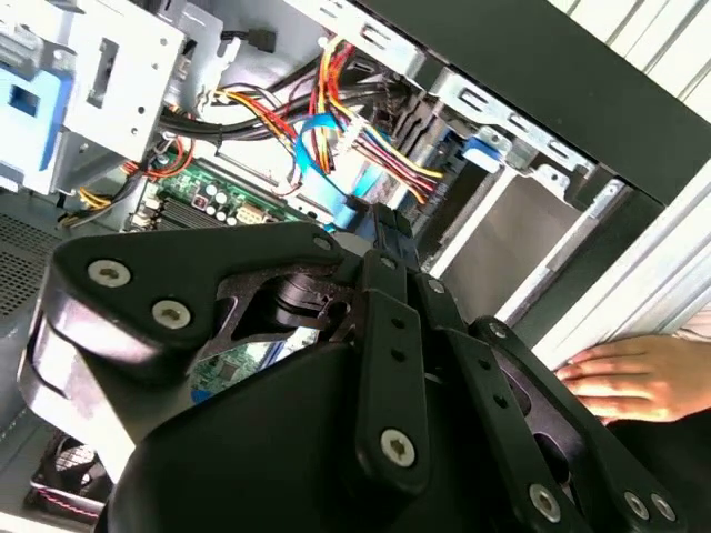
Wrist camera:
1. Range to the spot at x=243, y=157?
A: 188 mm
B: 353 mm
B
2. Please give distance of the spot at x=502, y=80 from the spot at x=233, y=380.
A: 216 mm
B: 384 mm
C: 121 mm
B
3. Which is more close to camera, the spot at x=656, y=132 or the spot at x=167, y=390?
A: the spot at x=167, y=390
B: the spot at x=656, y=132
A
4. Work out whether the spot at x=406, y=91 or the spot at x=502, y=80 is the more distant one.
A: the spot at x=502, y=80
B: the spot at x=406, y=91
B
